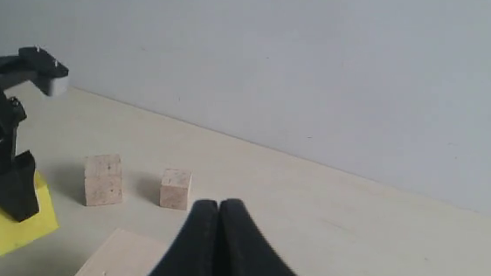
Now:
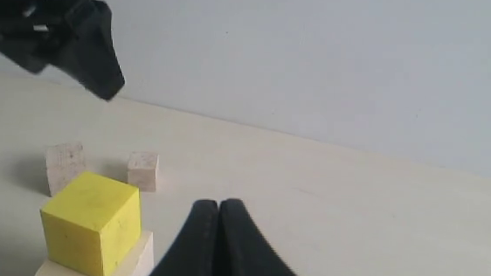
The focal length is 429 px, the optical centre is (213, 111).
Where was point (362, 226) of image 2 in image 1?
[394, 265]
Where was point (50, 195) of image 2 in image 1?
[85, 204]
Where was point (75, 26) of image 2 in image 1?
moved
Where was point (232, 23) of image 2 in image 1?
[274, 50]
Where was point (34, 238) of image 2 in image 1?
[68, 245]
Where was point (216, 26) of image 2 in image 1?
[257, 52]
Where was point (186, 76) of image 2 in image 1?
[224, 98]
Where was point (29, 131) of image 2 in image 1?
[71, 140]
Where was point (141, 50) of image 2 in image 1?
[183, 70]
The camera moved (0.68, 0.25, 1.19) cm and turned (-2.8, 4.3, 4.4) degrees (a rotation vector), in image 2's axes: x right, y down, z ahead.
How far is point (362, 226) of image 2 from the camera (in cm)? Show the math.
Match in image 1: (394, 265)
Lens distortion: small
Corrected for the turn = (394, 265) rotated by (2.8, -4.3, -4.4) degrees = (365, 225)
Disparity in x = 365 − 362 = 3 px, too small to triangulate
Depth by eye ≈ 56.2 cm
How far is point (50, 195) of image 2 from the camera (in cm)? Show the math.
Match in image 1: (85, 204)
Lens distortion: small
Corrected for the turn = (85, 204) rotated by (2.8, -4.3, -4.4) degrees = (57, 195)
Disparity in x = 57 − 50 = 7 px, too small to triangulate
Depth by eye ≈ 58.6 cm
